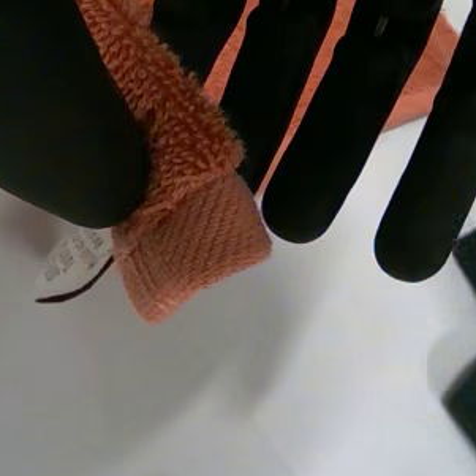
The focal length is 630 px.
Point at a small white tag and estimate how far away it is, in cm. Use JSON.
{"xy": [78, 260], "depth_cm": 17.6}
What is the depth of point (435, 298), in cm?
25.4
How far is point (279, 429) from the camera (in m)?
0.187
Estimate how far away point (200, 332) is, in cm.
18.7
